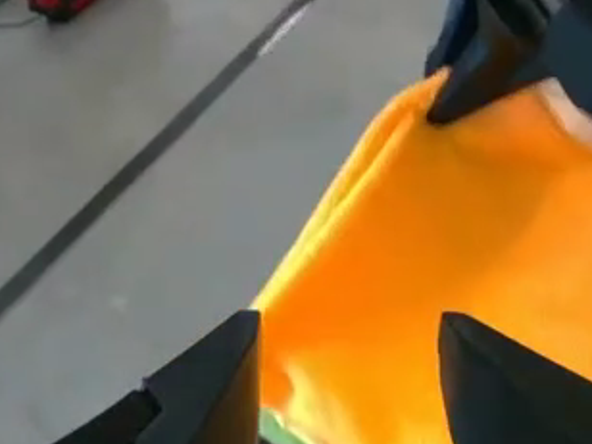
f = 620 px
i need the depth for the surface at (10, 187)
Report lengths in m. No need to be exact. Reply in plain English.
Its depth is about 1.8 metres.
In this photo, does the surface at (172, 298) lie less than 1 metre from the point the shot was taken from? (yes/no)
No.
i need the depth for the surface at (454, 89)
Report lengths in m. No need to be exact. Reply in plain English.
Estimated at 0.3 metres.
For this image, determine the depth of the surface at (273, 8). Report lengths in m. No need to be exact. Reply in plain English.
Its depth is about 2.1 metres.
